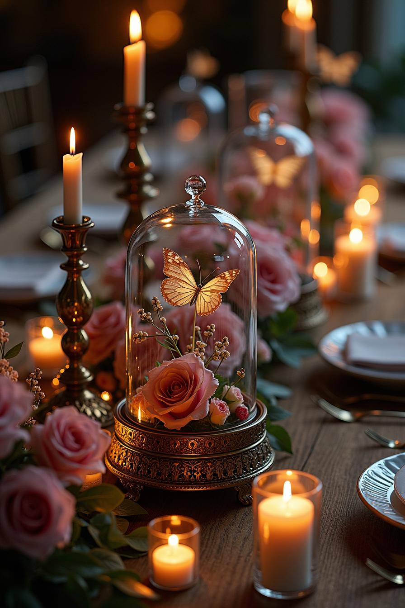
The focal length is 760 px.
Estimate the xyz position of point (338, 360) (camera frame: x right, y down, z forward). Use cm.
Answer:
(25, 10, 140)

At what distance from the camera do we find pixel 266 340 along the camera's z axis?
1.43m

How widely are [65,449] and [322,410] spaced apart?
64 centimetres

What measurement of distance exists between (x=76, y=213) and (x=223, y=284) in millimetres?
225

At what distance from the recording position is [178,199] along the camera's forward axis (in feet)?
8.63

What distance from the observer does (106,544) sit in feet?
2.75

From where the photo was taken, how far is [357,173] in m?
2.64

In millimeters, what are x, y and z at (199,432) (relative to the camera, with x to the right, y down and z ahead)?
(-4, 162, 965)

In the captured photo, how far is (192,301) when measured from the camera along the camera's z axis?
3.35ft

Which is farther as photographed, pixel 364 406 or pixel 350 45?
pixel 350 45

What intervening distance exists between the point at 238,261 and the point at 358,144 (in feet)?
6.19

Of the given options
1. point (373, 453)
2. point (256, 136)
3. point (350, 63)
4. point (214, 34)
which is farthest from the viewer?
point (214, 34)

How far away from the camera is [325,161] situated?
2.40 m

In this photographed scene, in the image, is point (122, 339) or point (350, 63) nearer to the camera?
point (122, 339)

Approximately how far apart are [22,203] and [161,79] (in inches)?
136

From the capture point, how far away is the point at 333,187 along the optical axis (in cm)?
239

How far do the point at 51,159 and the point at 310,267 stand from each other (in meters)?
2.57

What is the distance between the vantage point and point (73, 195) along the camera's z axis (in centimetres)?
103

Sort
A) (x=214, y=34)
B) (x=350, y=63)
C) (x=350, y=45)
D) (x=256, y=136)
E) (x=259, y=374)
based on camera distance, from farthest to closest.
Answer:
(x=214, y=34)
(x=350, y=45)
(x=350, y=63)
(x=256, y=136)
(x=259, y=374)

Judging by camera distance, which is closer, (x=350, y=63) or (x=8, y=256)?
(x=8, y=256)

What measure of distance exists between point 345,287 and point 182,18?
5.13 meters

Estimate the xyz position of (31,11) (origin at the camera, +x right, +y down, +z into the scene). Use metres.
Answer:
(-1.51, -2.58, 6.74)

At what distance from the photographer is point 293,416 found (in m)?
1.28
